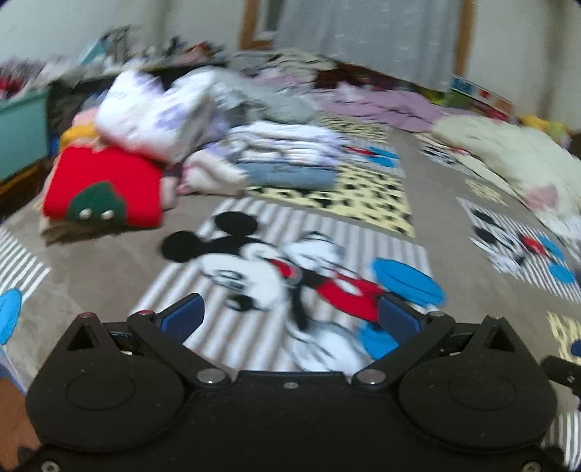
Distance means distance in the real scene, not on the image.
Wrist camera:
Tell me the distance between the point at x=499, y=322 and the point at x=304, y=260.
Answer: 0.282 metres
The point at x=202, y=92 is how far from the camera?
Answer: 0.383 metres
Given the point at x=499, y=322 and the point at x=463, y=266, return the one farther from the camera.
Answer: the point at x=463, y=266
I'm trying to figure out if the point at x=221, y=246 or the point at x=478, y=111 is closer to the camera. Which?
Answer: the point at x=221, y=246
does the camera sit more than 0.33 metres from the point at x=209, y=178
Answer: yes
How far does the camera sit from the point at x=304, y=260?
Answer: 0.350 metres
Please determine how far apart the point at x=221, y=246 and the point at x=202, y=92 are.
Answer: 0.255 metres
